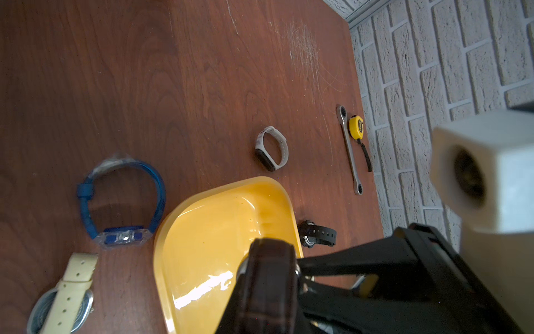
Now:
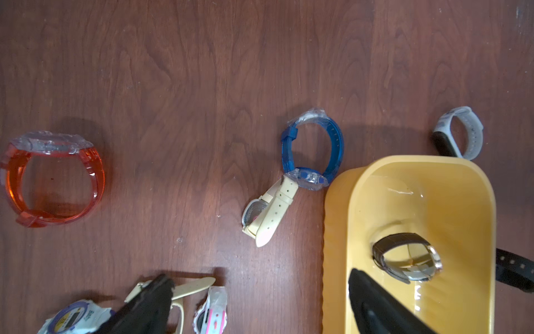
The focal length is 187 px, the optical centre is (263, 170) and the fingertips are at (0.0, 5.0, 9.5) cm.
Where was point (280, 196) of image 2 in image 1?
[64, 287]
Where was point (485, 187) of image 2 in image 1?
[284, 194]
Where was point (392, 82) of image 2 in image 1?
[210, 111]
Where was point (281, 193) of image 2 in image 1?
[66, 282]
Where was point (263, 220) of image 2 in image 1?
[45, 327]
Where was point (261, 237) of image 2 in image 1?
out of view
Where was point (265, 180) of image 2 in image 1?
[64, 257]
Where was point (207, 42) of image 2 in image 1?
out of view
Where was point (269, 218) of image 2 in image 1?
[53, 322]
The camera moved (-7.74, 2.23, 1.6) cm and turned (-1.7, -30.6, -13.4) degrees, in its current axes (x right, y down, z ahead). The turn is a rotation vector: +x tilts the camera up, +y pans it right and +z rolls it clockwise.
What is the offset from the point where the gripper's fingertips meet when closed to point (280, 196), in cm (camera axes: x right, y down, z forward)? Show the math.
Same point in image 1: (64, 287)
Lens distortion: small
Without the rotation = (64, 287) rotated by (1.7, 30.6, 13.4) degrees = (197, 221)
Disparity in x = 197 - 280 = -83 px
Pixels from centre = 197 - 263 = -66 px
Depth = (focal length * move right - pixels from centre * move ahead) / disparity = (187 * (-7.74) - (-66) * 1.6) / (-83) = (-1447.38 - (-105.6)) / (-83) = -1341.78 / (-83) = 16.2 cm
Right of the camera: about 1.4 cm
Down from the camera: about 2.1 cm
Offset = (right, down, depth) - fingertips = (1.4, 2.1, 16.2) - (0.0, 5.0, 9.5) = (1.4, -2.9, 6.7) cm
Between the fingers? no
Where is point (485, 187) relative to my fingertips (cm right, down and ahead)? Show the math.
Same point in image 1: (284, 194)
Lens distortion: small
Without the rotation = (284, 194) rotated by (1.7, 30.6, 13.4) degrees = (395, 212)
Disparity in x = 395 - 485 = -90 px
Pixels from centre = 395 - 263 = 132 px
Depth = (focal length * move right - pixels from centre * move ahead) / disparity = (187 * (-7.74) - 132 * 1.6) / (-90) = (-1447.38 - 211.2) / (-90) = -1658.58 / (-90) = 18.4 cm
Right of the camera = (x - centre x) * depth / focal length = (485 - 263) * 18.4 / 187 = 21.8 cm
Down from the camera = (y - centre y) * depth / focal length = (187 - 170) * 18.4 / 187 = 1.7 cm
Offset = (right, down, depth) - fingertips = (21.8, 1.7, 18.4) - (0.0, 5.0, 9.5) = (21.8, -3.3, 8.9) cm
Between the fingers? no
